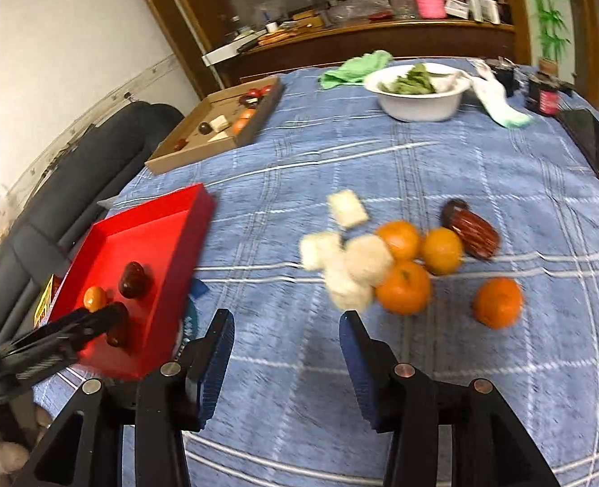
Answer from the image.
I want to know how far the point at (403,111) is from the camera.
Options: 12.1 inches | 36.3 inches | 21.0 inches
12.1 inches
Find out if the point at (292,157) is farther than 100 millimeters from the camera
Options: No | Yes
Yes
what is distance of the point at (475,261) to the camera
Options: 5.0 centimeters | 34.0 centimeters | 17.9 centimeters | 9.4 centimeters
17.9 centimeters
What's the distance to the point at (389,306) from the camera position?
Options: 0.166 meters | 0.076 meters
0.166 meters
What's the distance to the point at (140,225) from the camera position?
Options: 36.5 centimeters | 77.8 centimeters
36.5 centimeters
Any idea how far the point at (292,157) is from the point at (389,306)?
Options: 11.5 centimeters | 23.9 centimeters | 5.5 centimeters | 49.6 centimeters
23.9 centimeters
